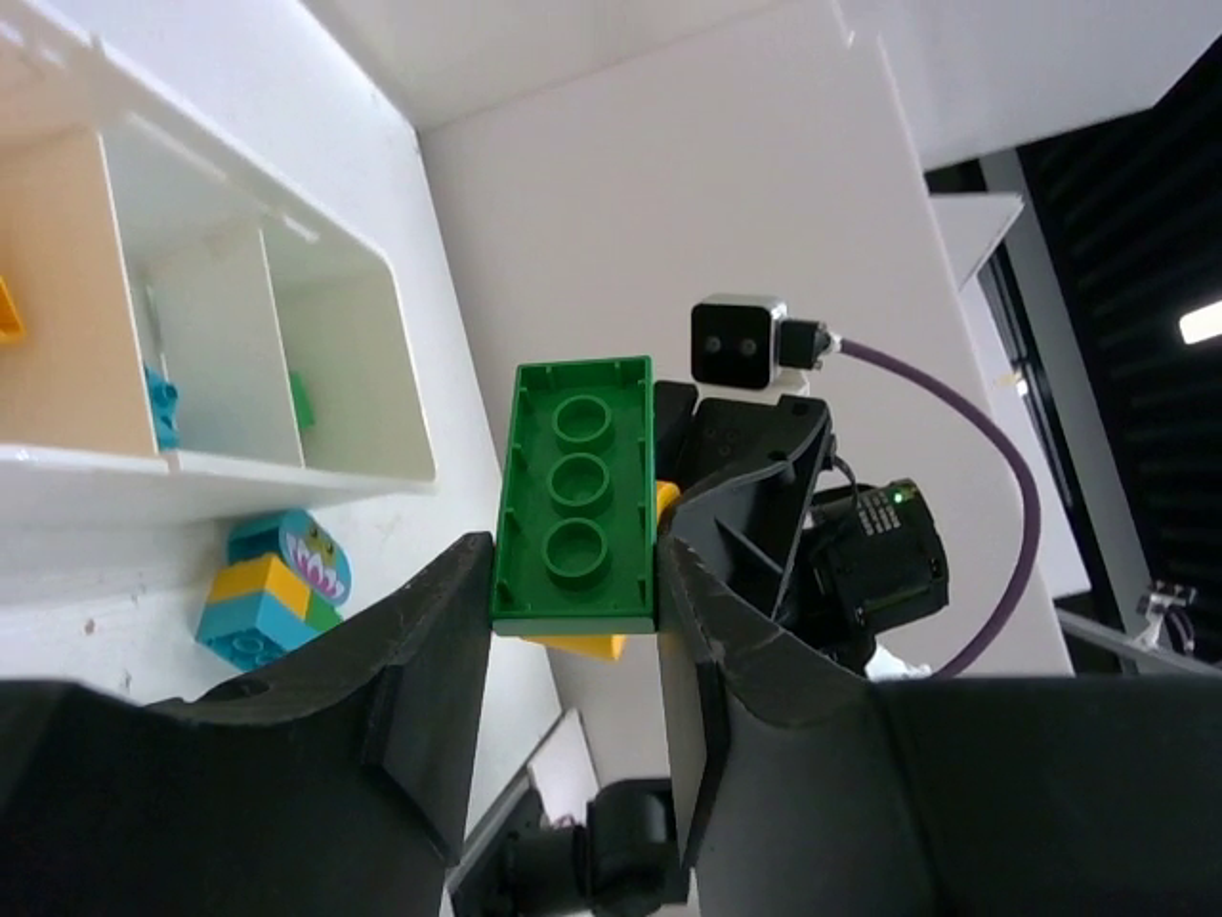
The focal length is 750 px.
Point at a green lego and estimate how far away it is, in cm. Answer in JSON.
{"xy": [575, 535], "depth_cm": 14.5}
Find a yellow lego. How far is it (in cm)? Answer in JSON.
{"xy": [264, 574], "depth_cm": 34.1}
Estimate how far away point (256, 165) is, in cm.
30.8
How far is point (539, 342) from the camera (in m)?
0.873
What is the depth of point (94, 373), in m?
0.250
